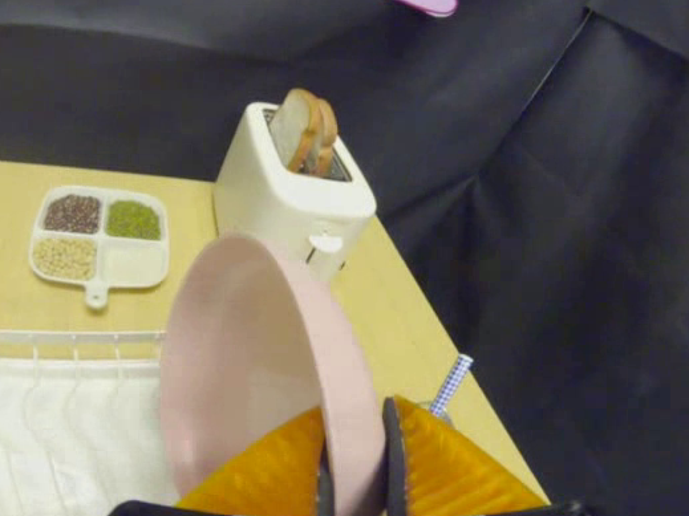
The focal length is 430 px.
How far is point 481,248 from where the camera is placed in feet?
3.30

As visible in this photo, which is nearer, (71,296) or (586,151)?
(71,296)

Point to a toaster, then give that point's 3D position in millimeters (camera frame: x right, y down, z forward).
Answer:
(288, 208), at (-54, -54, 411)

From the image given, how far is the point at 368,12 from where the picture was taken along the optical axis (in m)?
0.57

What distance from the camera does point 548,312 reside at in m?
0.86

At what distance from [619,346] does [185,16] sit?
1017mm

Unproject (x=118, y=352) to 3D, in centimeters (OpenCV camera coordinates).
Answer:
(-21.7, 10.6, 36.2)

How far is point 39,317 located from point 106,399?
0.13 meters

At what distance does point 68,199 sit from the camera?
1.570ft

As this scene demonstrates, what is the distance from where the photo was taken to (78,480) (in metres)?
0.25

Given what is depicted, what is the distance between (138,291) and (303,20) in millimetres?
494

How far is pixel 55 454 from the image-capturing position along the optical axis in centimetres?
25.6

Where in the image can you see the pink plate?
(254,362)

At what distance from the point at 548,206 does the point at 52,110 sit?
37.93 inches

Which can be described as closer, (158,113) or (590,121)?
(158,113)

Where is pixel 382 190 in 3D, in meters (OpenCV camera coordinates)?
(0.082, -0.167, 0.910)

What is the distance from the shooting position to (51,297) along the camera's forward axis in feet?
1.24

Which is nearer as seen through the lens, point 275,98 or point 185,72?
point 185,72

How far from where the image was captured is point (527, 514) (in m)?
0.07
